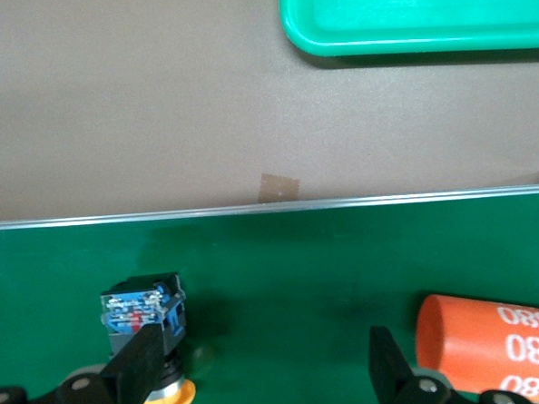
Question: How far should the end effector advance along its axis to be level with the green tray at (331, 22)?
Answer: Approx. 9.8 centimetres.

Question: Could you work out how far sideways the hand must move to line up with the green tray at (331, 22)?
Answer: About 3.9 centimetres to the right.

